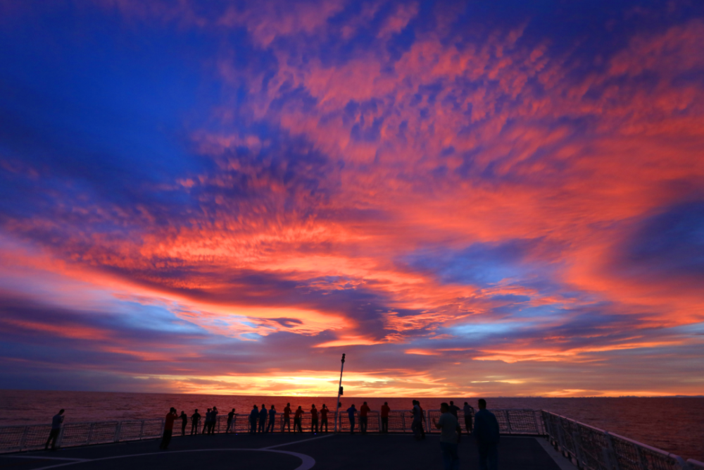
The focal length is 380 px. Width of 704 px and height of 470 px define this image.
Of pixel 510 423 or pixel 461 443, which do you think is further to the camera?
pixel 510 423

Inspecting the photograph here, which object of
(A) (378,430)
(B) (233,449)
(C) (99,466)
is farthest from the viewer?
(A) (378,430)

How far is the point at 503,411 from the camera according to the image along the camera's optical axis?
25.4 m

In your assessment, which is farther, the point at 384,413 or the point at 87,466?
the point at 384,413

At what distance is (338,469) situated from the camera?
12984mm

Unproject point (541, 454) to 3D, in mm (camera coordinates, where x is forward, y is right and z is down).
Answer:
(15539, 7742, 8963)

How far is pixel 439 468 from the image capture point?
1293cm

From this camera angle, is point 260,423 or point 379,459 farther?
point 260,423

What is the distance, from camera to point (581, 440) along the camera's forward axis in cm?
1186

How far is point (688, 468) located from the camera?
5.27m

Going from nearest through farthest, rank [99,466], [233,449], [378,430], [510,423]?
[99,466], [233,449], [510,423], [378,430]

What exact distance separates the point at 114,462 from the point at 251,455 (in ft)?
17.1

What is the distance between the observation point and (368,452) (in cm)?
1698

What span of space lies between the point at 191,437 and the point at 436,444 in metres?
16.1

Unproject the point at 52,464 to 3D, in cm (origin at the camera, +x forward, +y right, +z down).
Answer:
(1445, -1136, 871)

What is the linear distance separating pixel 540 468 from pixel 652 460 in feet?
23.8

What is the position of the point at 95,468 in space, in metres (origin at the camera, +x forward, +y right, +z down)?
(13.52, -9.11, 8.28)

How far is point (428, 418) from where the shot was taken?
25781 millimetres

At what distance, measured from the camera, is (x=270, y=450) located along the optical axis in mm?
18250

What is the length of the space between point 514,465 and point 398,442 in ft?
28.9

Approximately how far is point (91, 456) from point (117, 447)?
4.14m

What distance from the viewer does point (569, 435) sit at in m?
13.9

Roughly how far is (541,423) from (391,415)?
10368mm
